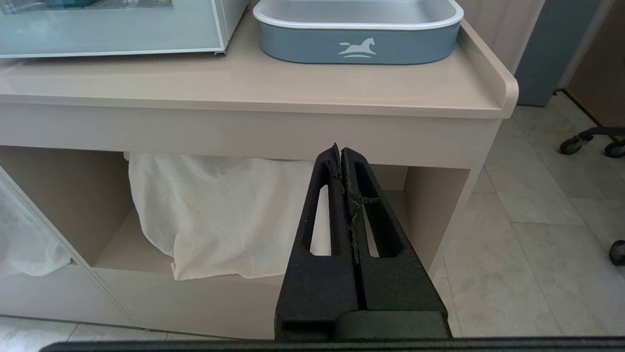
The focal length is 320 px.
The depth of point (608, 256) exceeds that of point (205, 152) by 738 millimetres.
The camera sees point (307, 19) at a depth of 657 millimetres.
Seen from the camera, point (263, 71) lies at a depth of 491 millimetres.
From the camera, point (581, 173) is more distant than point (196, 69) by 1023 millimetres.
